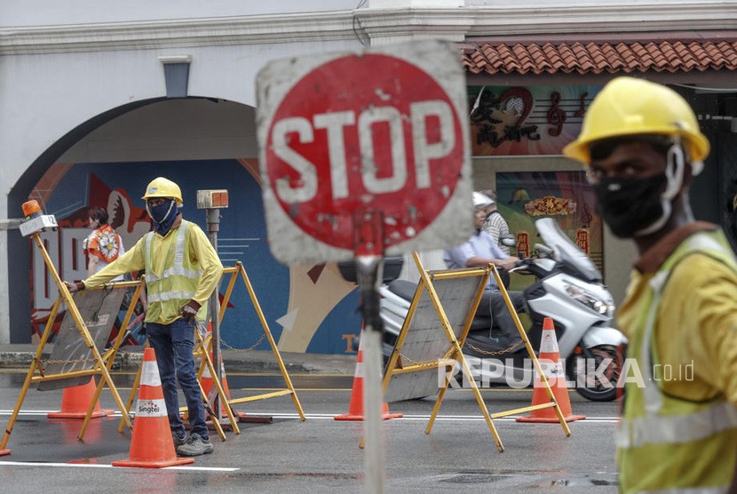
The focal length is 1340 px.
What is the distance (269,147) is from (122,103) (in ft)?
48.1

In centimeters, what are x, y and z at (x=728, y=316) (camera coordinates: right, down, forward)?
(73, 14, 271)

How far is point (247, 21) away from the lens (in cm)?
1748

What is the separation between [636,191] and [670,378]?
17.0 inches

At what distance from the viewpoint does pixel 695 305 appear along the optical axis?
278 centimetres

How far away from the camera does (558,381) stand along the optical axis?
35.5 ft

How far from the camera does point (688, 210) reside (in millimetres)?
3053

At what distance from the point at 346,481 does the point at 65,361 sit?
116 inches

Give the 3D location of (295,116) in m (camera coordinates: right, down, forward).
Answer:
(-0.21, -0.38, 3.87)

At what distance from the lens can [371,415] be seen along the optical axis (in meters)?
3.74

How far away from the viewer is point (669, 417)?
290cm

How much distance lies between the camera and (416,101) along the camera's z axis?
3.78 meters

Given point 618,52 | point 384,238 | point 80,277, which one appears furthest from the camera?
point 80,277

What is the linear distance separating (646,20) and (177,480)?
10884 millimetres

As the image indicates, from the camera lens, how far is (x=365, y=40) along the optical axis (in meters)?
17.2

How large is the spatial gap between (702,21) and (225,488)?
1128 centimetres

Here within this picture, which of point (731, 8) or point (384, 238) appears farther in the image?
point (731, 8)

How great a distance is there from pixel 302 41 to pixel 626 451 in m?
14.9

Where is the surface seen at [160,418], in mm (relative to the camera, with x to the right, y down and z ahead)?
(-1399, 1149, 8977)

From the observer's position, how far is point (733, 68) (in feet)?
52.8

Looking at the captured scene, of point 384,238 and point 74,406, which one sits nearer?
point 384,238

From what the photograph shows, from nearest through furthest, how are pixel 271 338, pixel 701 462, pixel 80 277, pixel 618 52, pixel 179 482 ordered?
pixel 701 462, pixel 179 482, pixel 271 338, pixel 618 52, pixel 80 277
